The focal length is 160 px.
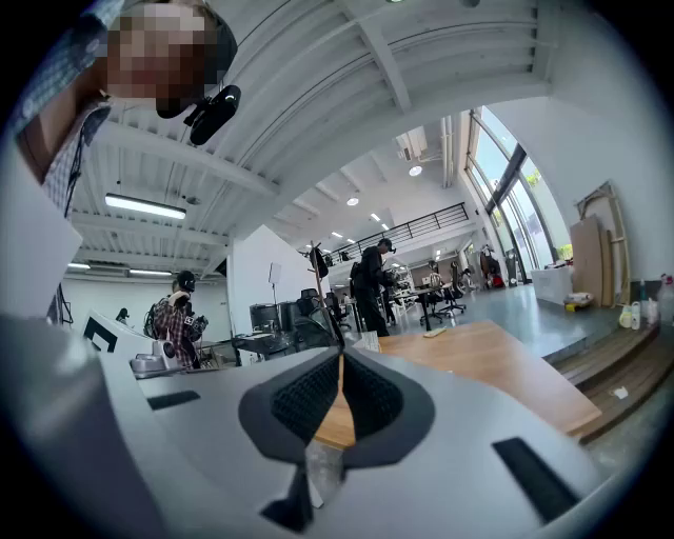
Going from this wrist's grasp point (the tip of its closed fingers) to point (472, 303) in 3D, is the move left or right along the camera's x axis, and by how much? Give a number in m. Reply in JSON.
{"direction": "right", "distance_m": 3.186}

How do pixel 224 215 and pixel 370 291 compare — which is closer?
pixel 370 291

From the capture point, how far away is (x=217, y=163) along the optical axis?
133.4 cm

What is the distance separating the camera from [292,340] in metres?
1.791

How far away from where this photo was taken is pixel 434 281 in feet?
6.317

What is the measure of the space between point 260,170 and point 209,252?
10.034ft

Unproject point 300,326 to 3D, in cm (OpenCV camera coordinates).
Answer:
(-32.8, 46.0, 124.0)

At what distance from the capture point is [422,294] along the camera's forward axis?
2052 millimetres

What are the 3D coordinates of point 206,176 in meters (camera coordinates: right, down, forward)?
(-1.779, -1.257, 1.555)

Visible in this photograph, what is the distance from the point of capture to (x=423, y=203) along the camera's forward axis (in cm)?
566.8

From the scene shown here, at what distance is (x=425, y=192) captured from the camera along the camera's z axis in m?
5.528

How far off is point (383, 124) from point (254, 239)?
3.415 meters

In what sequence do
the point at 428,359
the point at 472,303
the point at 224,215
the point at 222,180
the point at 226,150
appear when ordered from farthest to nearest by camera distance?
1. the point at 472,303
2. the point at 224,215
3. the point at 222,180
4. the point at 226,150
5. the point at 428,359

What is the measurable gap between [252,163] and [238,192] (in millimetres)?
580

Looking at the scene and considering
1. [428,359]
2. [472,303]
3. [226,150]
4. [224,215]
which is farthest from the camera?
[472,303]

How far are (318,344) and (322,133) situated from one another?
2.171 m

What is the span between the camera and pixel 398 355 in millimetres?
782

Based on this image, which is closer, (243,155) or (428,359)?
(428,359)

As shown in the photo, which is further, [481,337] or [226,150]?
[226,150]

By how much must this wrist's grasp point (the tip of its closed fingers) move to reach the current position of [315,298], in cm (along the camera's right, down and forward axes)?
(-45.6, 45.4, 274.6)

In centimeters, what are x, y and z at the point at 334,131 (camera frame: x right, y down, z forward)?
(-7.3, -157.9, 145.4)

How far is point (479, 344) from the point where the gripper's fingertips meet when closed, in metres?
0.871

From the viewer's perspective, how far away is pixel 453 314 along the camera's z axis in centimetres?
286.8

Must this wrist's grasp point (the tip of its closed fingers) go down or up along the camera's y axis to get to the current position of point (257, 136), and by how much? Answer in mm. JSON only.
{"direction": "up", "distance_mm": 1506}

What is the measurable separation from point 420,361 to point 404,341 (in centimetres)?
36.0

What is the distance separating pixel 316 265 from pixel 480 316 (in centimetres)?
286.4

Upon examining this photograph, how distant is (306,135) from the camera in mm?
1449
